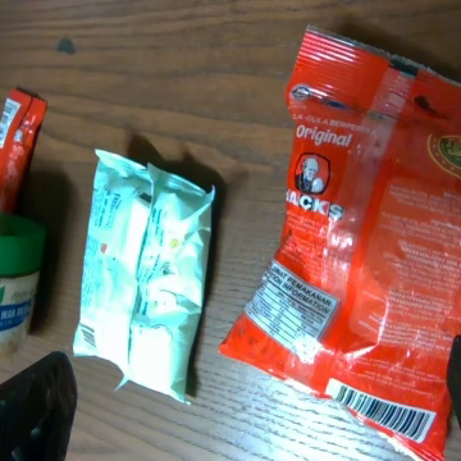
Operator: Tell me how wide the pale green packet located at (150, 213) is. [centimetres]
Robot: 6.9 cm
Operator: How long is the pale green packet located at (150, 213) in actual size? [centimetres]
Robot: 11.7 cm
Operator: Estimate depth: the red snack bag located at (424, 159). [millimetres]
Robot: 154 mm
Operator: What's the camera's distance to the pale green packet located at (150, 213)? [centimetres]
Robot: 21.3 cm
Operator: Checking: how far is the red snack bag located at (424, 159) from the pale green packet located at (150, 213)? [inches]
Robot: 5.2 in
